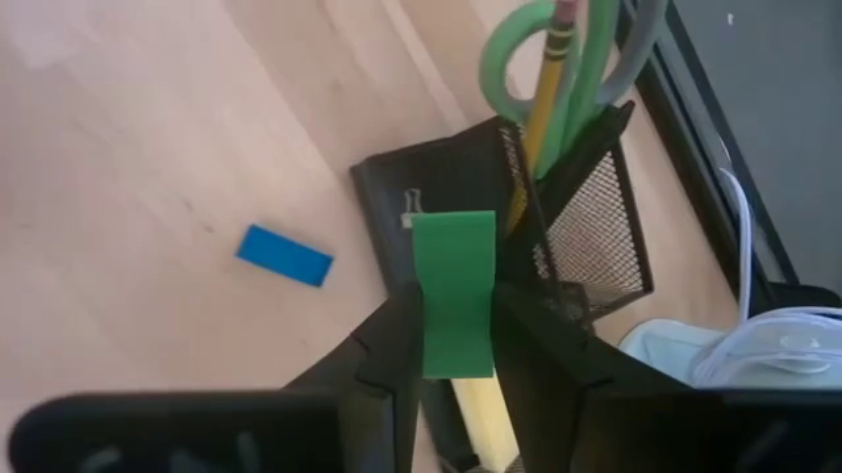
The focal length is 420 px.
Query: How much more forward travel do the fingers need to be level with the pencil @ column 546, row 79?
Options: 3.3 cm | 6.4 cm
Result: 6.4 cm
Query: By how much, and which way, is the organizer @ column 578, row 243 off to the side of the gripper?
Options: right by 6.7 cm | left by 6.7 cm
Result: right by 6.7 cm
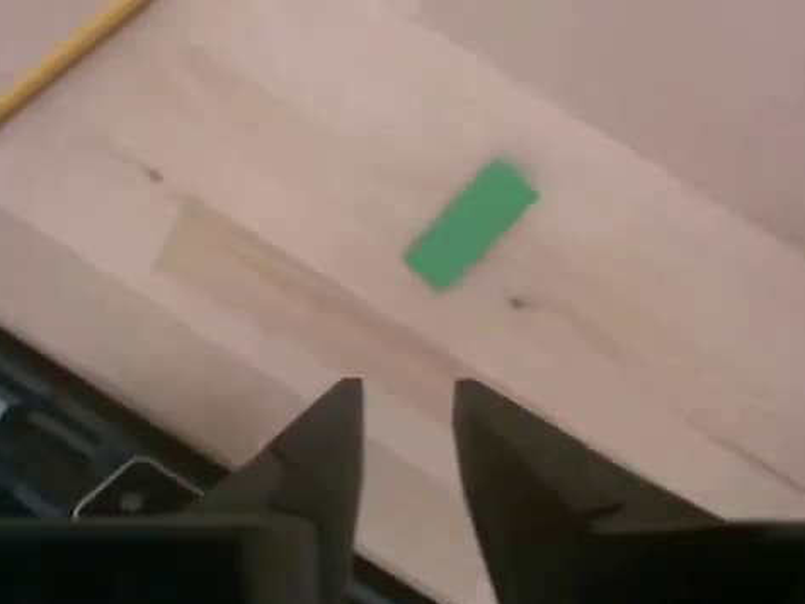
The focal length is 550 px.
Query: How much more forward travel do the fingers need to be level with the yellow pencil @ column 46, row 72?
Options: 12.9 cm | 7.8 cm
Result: 12.9 cm
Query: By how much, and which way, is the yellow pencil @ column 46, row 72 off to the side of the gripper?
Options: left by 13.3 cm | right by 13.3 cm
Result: left by 13.3 cm
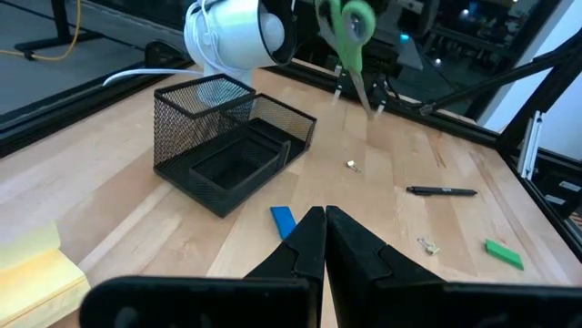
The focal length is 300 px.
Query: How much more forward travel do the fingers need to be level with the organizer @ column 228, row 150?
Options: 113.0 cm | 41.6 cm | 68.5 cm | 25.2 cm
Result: 25.2 cm
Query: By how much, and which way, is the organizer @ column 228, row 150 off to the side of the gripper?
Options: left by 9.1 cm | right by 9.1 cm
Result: left by 9.1 cm
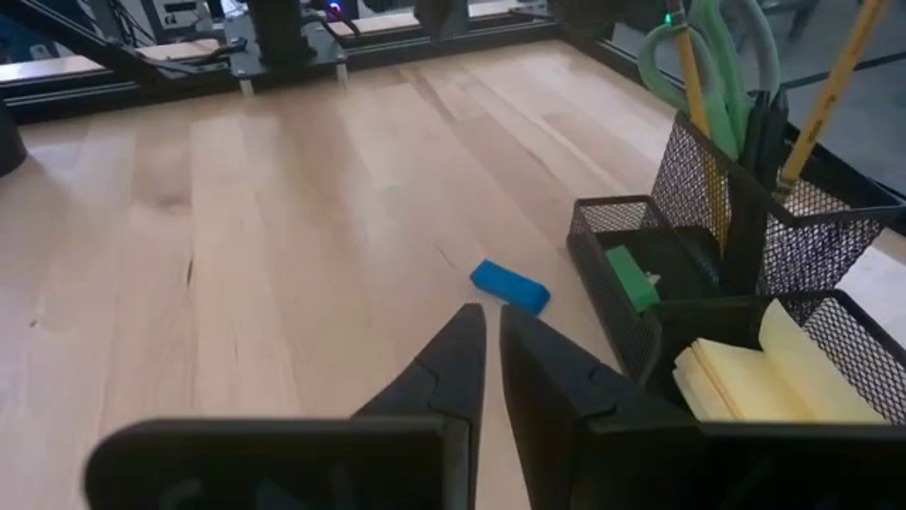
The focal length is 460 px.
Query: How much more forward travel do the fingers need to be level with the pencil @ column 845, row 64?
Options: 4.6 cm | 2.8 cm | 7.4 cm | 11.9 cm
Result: 11.9 cm
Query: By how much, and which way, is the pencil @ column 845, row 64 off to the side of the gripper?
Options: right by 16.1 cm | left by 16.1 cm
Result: right by 16.1 cm
